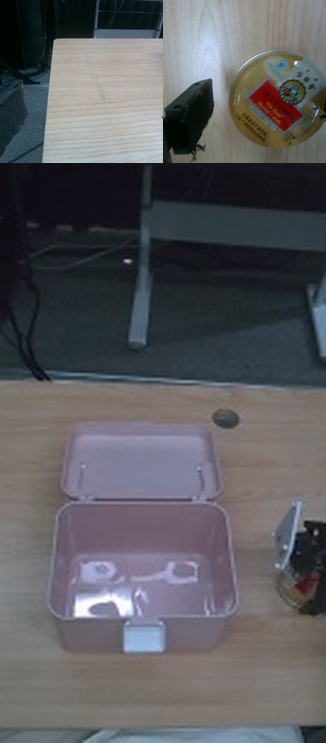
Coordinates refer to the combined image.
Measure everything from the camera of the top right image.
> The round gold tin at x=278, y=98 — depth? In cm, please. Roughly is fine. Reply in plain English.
In camera coordinates, the round gold tin at x=278, y=98 has a depth of 10 cm.
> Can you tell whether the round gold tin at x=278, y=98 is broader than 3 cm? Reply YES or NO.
YES
